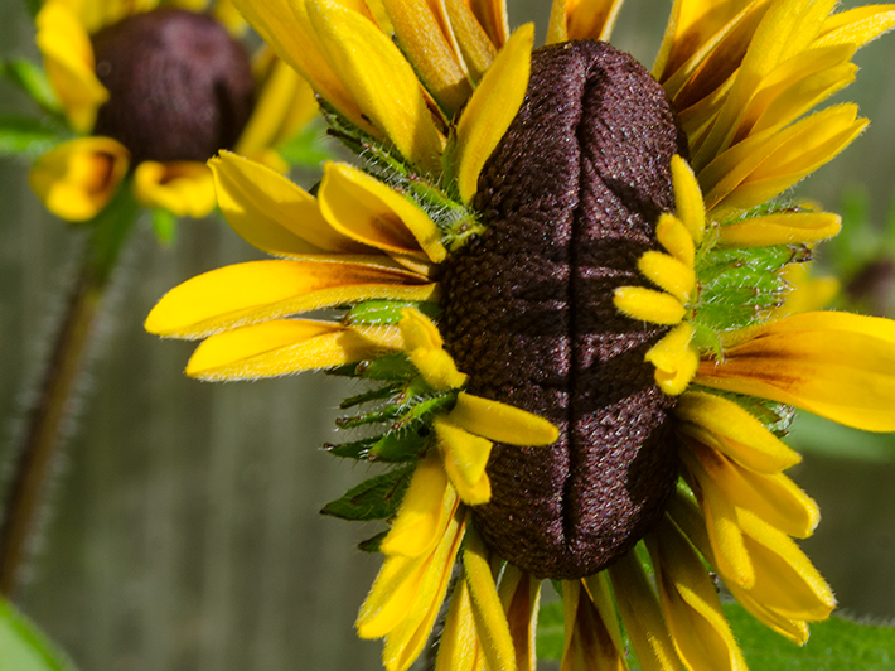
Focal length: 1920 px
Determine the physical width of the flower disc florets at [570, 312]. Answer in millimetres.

17 mm

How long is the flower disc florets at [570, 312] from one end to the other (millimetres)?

42 mm

